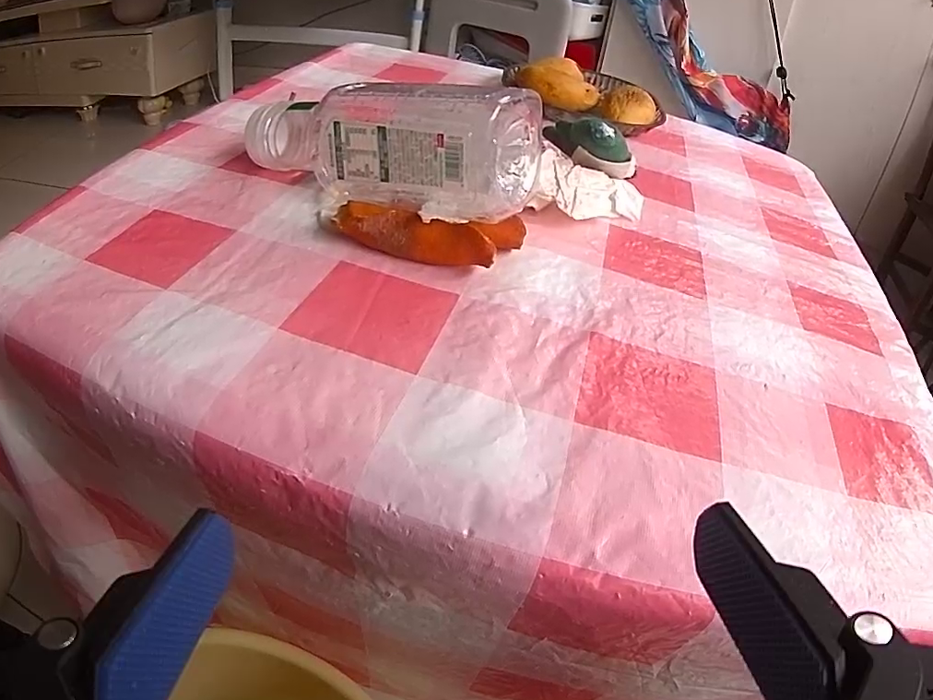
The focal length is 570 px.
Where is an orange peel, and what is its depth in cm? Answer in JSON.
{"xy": [428, 236], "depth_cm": 23.7}
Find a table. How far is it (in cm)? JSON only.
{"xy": [649, 402], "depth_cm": 19.9}
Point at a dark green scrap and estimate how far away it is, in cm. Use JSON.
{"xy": [594, 141], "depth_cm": 29.5}
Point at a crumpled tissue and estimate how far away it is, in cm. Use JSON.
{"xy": [594, 185], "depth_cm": 29.6}
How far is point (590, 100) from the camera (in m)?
0.427
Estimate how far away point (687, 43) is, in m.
1.005
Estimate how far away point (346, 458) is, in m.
0.162
